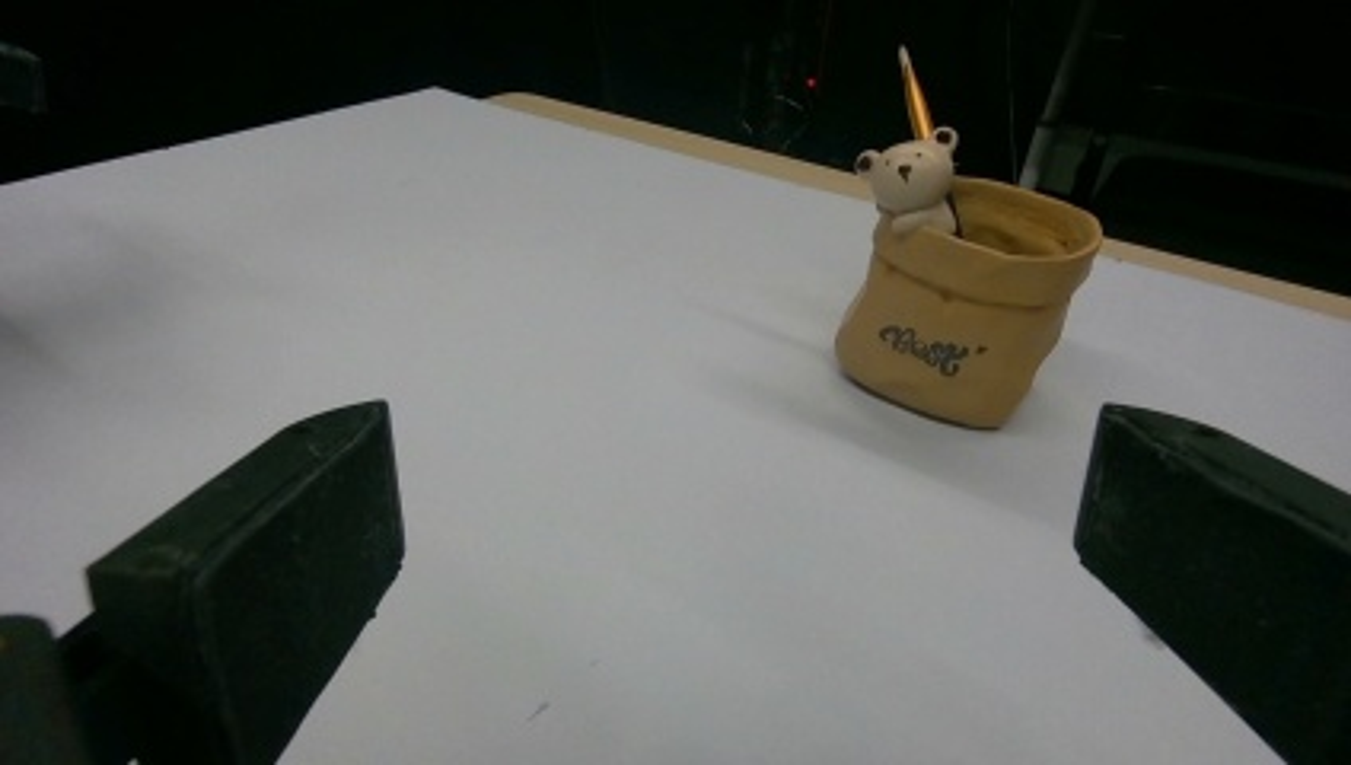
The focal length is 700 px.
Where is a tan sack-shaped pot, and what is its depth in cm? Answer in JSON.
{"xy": [967, 301], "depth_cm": 24.4}
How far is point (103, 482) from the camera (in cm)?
24.4
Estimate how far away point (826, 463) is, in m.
0.259
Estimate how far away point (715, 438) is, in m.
0.269
